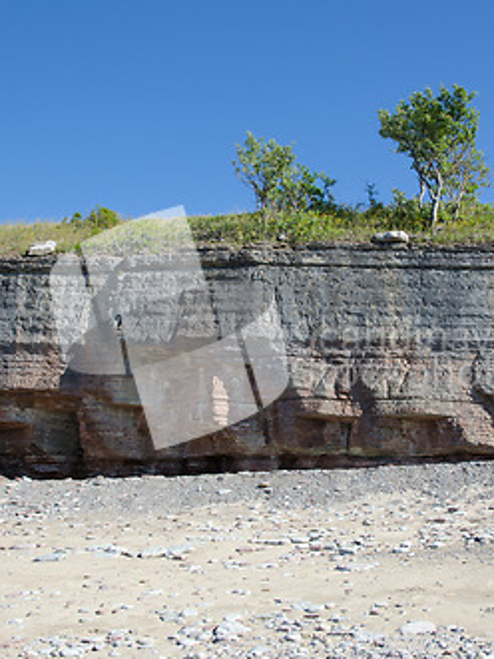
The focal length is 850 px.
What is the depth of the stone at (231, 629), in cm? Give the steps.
Opposite edges: (213, 629), (250, 629)
Physical span ≈ 30.3 cm
Span in pixels = 250 - 213 = 37 px
Depth = focal length · physical span / span in pixels = 850 · 30.3 / 37 = 696.1 cm
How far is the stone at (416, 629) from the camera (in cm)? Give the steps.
Opposite edges: (400, 629), (436, 627)
Physical span ≈ 30.0 cm
Span in pixels = √((436 - 400)² + (629 - 627)²) = 36 px
Depth = focal length · physical span / span in pixels = 850 · 30.0 / 36 = 708.3 cm
